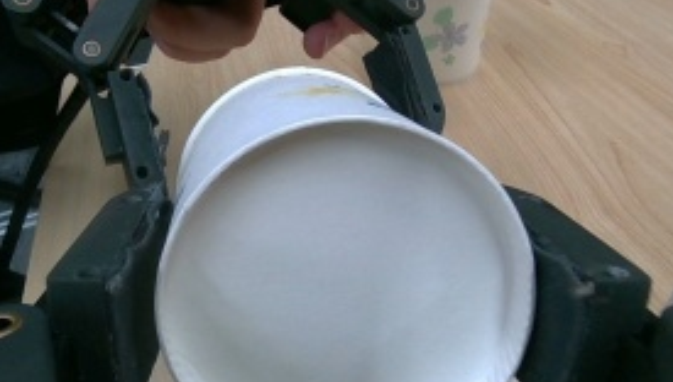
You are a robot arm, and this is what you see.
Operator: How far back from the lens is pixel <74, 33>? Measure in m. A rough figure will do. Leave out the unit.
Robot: 0.14
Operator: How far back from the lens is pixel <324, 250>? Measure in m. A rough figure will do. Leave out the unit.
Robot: 0.07
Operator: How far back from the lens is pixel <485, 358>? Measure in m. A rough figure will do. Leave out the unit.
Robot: 0.08
